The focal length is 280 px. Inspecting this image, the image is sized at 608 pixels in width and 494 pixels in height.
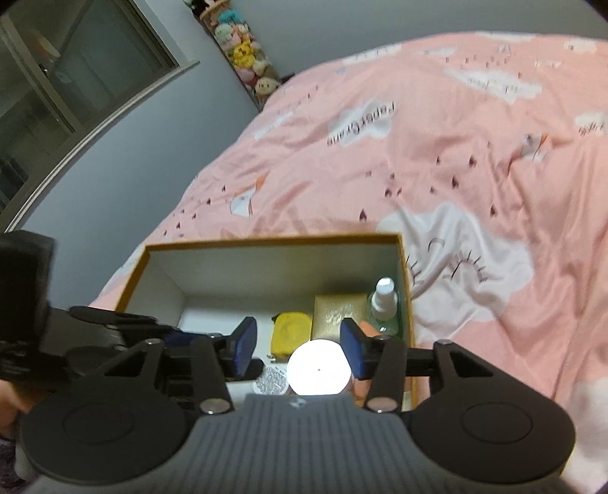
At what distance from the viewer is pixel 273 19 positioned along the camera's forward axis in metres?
1.498

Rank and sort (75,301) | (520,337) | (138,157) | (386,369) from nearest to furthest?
(386,369) < (520,337) < (75,301) < (138,157)

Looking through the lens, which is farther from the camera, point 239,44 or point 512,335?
point 239,44

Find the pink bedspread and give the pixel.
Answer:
[437, 160]

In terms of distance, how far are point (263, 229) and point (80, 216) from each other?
1.132 meters

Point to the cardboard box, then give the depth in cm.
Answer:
[266,262], 30.7 cm

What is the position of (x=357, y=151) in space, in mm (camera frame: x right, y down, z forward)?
(107, -199, 514)

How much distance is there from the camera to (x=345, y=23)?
1423 millimetres

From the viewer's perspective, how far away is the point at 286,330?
315 millimetres

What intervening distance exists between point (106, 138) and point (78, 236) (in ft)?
1.652

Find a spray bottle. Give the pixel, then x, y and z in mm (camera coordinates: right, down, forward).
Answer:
[383, 304], at (66, 39, 219)

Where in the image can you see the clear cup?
(318,371)

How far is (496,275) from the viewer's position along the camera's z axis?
0.839ft

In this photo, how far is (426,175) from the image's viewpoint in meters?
0.350

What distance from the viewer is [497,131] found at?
35.5 cm

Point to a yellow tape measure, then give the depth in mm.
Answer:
(291,331), 313 mm

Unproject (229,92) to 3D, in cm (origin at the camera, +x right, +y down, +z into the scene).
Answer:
(-52.4, -119.0, 180.8)

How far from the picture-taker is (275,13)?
145.8 cm

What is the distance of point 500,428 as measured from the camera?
38 millimetres

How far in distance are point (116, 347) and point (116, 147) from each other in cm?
142.6

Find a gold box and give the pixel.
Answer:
(338,312)

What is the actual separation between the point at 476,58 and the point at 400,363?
85.9cm
